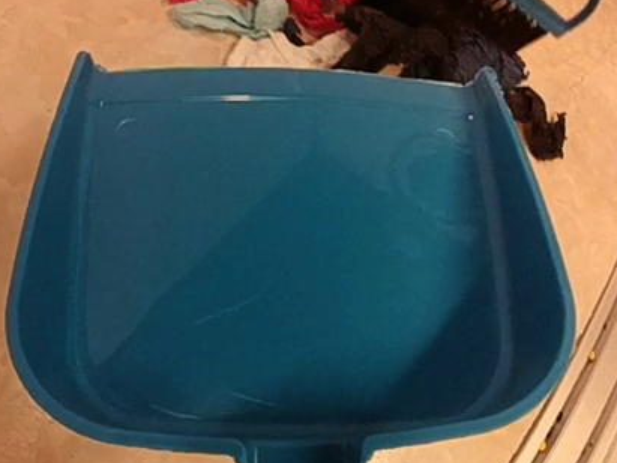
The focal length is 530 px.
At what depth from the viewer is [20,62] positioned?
266 mm

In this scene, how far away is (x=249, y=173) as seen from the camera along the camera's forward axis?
0.430ft

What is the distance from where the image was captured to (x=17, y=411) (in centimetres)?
20.2

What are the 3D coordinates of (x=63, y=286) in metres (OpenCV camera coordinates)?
(-0.054, 0.011, 0.109)

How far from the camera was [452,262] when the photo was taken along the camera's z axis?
0.125 meters

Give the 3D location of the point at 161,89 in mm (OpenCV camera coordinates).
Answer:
(-40, -40, 140)

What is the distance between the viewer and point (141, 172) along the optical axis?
0.129 meters

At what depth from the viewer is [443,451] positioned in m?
0.248

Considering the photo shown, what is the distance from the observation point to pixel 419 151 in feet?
0.455

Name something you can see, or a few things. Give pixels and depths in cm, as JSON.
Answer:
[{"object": "dustpan", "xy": [293, 250], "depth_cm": 12.3}]

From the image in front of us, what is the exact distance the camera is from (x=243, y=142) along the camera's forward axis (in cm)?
13.5

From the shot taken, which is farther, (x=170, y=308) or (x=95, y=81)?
(x=95, y=81)

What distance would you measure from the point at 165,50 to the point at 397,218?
220 mm

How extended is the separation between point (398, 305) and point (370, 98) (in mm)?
60

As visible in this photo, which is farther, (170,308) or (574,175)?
(574,175)

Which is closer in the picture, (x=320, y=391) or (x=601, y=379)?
(x=320, y=391)

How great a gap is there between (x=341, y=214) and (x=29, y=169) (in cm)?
19.2

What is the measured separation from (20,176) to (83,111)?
140 mm
